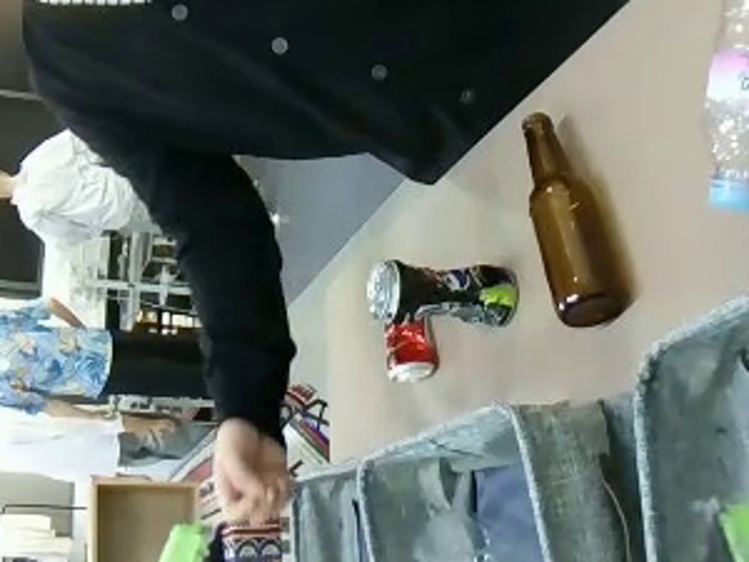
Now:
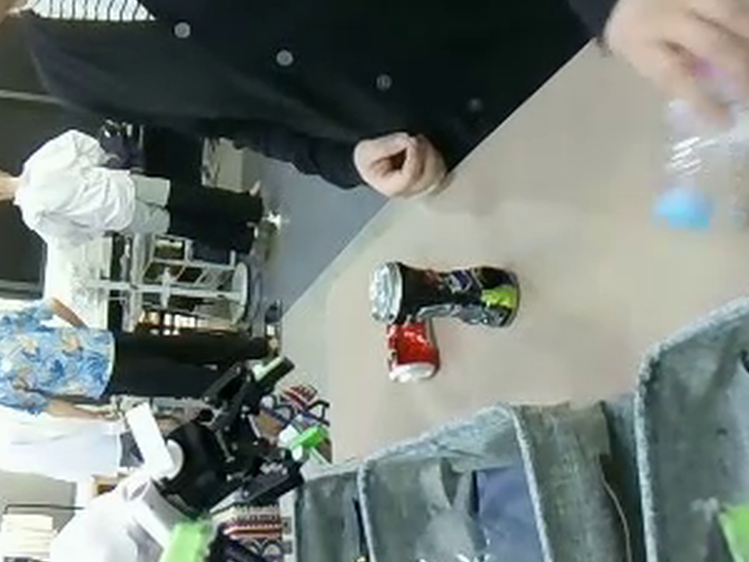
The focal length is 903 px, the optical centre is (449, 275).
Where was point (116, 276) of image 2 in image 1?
[114, 275]
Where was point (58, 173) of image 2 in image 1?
[56, 172]
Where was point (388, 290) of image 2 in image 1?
[386, 289]
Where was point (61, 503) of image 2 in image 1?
[59, 503]
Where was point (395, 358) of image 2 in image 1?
[394, 357]
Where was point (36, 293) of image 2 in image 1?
[34, 292]
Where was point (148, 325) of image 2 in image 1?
[146, 325]
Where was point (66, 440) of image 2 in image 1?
[64, 440]
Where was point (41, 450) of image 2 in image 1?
[39, 450]
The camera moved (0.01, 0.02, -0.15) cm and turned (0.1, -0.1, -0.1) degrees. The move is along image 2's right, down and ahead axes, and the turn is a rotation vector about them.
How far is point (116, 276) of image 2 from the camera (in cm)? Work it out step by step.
In image 1: (114, 275)
Lens distortion: too large to triangulate
Depth by eye ≈ 474.4 cm
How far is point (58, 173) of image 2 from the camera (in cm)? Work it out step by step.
In image 1: (56, 172)
Lens distortion: too large to triangulate
Depth by eye ≈ 411.8 cm
